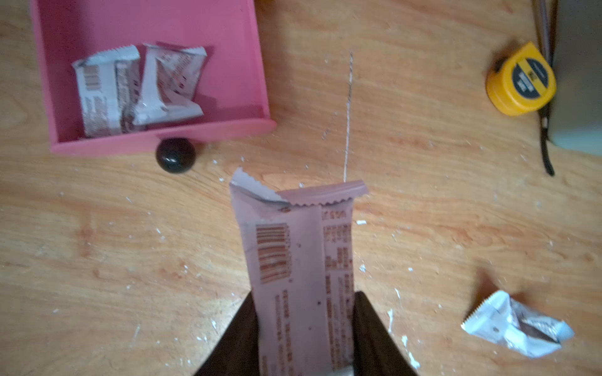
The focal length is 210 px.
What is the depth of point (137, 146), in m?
0.190
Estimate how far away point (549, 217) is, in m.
0.236
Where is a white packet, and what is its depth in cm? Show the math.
Pixel: (172, 67)
Edge pixels: (167, 122), (172, 49)
Size in pixels = sqrt((172 - 167)^2 + (122 - 49)^2) = 73 px
Real size ≈ 6.3 cm
Depth = focal length * real size / size in pixels = 210 * 6.3 / 73 = 18.1 cm
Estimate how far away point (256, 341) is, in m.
0.072
